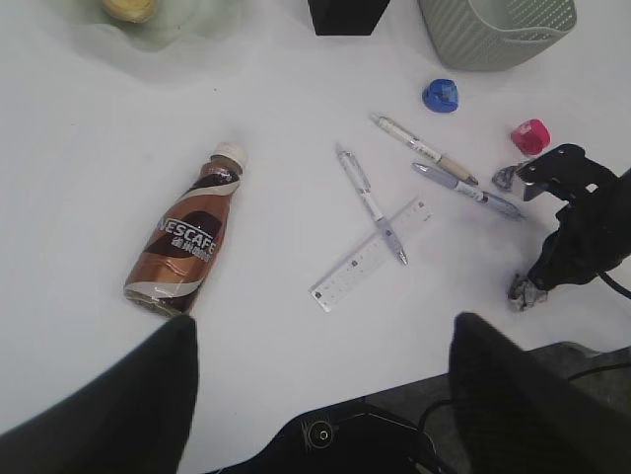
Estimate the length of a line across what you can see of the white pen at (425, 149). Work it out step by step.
Actual span ≈ 14.4 cm
Endpoints: (372, 114), (476, 184)
Span in the image = √((476 - 372)² + (184 - 114)²) = 125 px
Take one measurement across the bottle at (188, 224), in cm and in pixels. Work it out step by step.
Actual span ≈ 5.3 cm
Endpoints: (165, 213), (222, 241)
Span in the image = √((222 - 165)² + (241 - 213)²) = 64 px
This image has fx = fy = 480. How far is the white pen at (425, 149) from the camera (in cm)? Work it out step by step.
Depth = focal length · actual span / span in the image = 480 · 14.4 / 125 = 55.3 cm
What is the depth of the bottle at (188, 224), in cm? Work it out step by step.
Depth = focal length · actual span / span in the image = 480 · 5.3 / 64 = 39.8 cm
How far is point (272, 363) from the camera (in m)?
0.45
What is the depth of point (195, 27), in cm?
52.1
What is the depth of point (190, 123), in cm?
49.2
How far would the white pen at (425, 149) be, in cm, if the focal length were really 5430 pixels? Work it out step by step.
Depth = focal length · actual span / span in the image = 5430 · 14.4 / 125 = 625.5 cm
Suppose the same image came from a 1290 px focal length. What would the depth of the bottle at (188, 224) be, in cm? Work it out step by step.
Depth = focal length · actual span / span in the image = 1290 · 5.3 / 64 = 106.8 cm
